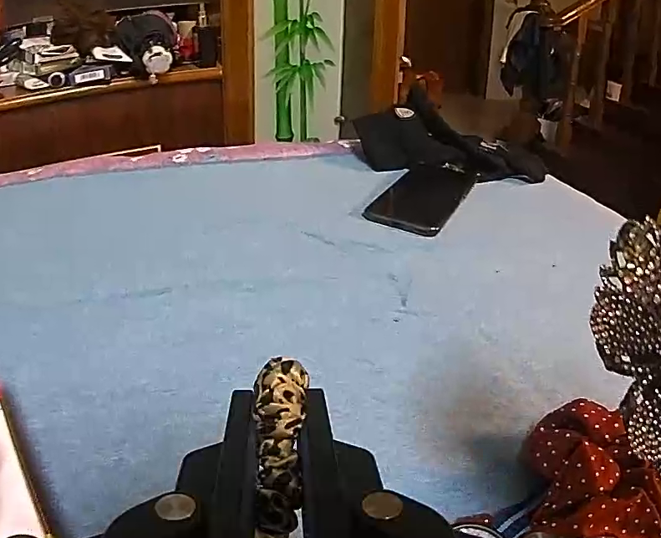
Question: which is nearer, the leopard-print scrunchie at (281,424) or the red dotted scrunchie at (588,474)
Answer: The leopard-print scrunchie, I think.

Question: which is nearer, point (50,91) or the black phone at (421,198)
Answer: The black phone at (421,198), I think.

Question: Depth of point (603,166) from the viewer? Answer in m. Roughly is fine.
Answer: About 2.52 meters.

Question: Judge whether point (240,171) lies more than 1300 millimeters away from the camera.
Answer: no

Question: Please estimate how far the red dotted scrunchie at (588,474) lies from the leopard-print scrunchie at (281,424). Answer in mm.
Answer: ~168 millimeters

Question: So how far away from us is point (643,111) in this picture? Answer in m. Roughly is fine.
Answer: 2.56 meters from the camera.

